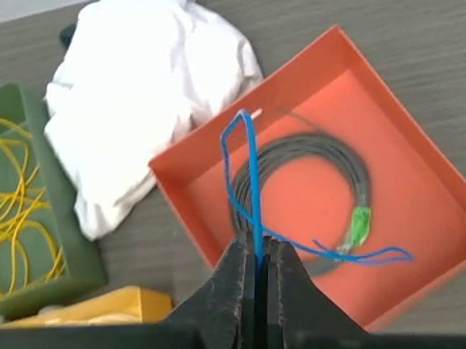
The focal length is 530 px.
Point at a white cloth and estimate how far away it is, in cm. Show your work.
Position in the image: (155, 64)
Opposite edges: (59, 159), (205, 9)
Size in the image = √((205 - 59)² + (159 - 9)²) = 209 px
Real size ≈ 18.4 cm
Depth = focal length × real size / size in the image = 530 × 18.4 / 209 = 46.7 cm
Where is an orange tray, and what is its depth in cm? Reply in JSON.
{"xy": [427, 210], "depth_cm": 40.8}
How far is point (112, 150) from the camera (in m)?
0.442
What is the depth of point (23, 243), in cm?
49.2
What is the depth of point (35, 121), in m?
0.460
